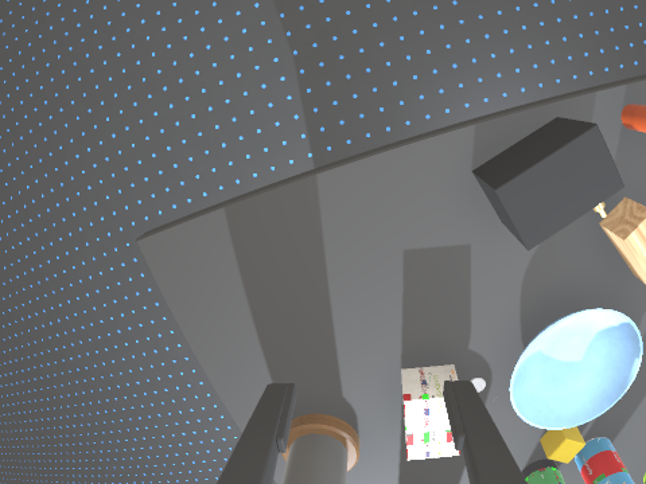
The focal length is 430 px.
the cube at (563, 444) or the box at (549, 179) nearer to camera the box
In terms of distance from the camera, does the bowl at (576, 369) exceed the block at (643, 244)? yes
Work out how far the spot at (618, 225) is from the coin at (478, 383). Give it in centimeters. 21.3 centimeters
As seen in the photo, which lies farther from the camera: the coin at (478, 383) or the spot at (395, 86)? the spot at (395, 86)
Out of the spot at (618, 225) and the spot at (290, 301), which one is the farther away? the spot at (290, 301)
